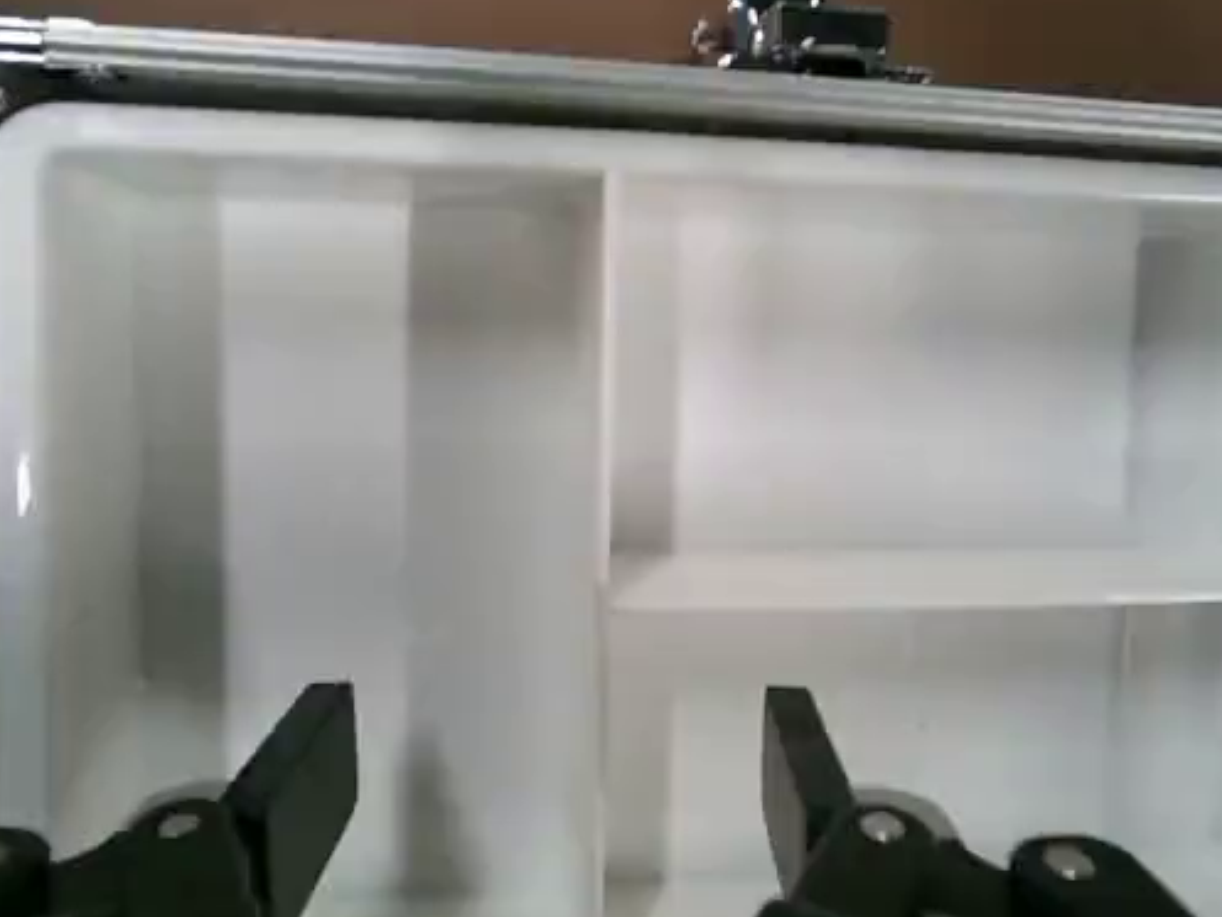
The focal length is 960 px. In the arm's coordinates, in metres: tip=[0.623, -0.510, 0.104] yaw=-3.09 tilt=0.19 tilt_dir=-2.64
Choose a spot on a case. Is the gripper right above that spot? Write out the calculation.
Case: at (564, 404)
Where the gripper would land: (551, 681)
Gap right in the image ≈ 0.002 m
Gap up in the image ≈ 0.052 m
Image right, in the arm's axes = (cos(yaw), sin(yaw)) = (cos(-3.09), sin(-3.09)) = (-0.999, -0.052)
Image up, in the arm's axes = (-sin(yaw), cos(yaw)) = (0.052, -0.999)
Move = gap right · image right + gap up · image up = 0.002 · (-0.999, -0.052) + 0.052 · (0.052, -0.999) = (0.001, -0.052) m
Target = tip + move = (0.623, -0.510) + (0.001, -0.052) = (0.624, -0.562) m
Distance to move = √(0.001² + (-0.052)²) = 0.052 m
Lined up (within 0.02 m)? 0.052 ≥ 0.02, so no
